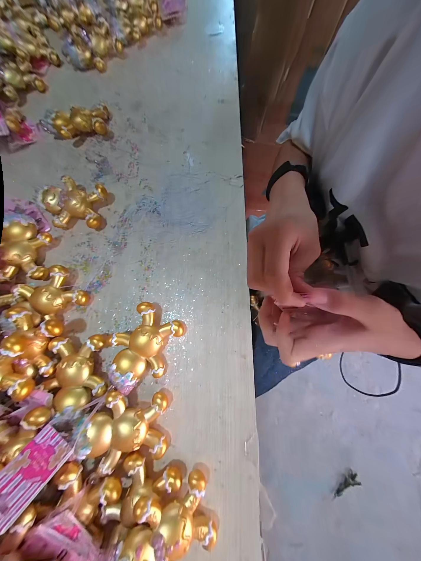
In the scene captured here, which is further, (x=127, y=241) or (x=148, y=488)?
(x=127, y=241)

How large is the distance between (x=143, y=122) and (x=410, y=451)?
162.3 centimetres

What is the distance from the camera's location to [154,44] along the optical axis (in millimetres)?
385

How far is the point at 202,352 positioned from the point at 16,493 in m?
0.207

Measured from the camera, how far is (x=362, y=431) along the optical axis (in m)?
0.850

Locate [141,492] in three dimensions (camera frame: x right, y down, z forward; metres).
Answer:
(-0.077, 0.239, 0.202)

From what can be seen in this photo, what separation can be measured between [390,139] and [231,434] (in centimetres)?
35.9

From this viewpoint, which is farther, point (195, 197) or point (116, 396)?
point (195, 197)

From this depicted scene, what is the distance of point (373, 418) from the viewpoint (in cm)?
86.1

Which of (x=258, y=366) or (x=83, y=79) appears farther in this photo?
(x=83, y=79)

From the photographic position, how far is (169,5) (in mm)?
425

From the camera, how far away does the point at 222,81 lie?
35.9 cm

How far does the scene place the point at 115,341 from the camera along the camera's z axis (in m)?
0.233

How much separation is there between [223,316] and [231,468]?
0.185 m

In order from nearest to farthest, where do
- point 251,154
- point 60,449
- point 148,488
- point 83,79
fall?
point 60,449, point 148,488, point 83,79, point 251,154

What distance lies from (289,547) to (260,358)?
1.060 metres

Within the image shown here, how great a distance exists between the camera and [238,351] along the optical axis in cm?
25.5

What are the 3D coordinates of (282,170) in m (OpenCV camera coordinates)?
(0.107, -0.164, 0.267)

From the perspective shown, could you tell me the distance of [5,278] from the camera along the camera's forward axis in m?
0.263

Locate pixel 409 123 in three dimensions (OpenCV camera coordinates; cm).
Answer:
(16.4, -13.0, 14.7)

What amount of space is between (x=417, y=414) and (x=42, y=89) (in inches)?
69.91

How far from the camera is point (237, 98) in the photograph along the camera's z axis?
14.84 inches

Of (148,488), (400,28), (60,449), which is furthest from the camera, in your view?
(148,488)
